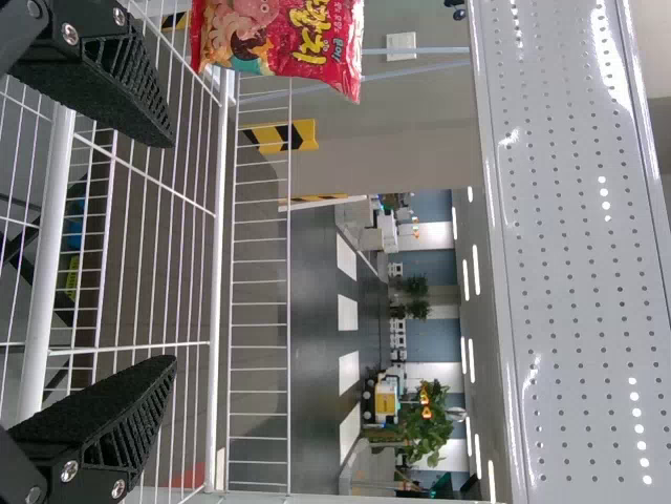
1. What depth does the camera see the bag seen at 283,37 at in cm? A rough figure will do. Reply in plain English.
That's 51 cm.
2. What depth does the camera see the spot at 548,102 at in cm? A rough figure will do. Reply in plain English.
That's 50 cm.
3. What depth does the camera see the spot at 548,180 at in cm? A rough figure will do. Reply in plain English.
That's 49 cm.
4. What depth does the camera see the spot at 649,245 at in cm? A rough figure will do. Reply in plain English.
That's 45 cm.
